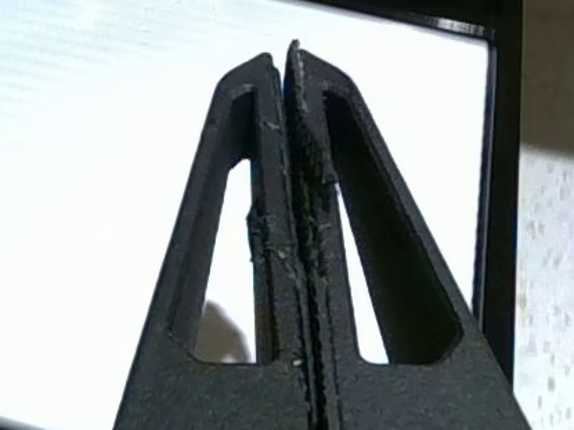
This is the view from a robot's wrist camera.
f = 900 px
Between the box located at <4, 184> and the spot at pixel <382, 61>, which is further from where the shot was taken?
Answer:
The spot at pixel <382, 61>.
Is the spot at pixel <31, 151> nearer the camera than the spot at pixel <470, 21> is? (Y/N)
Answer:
Y.
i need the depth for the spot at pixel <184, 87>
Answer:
Around 0.237 m.
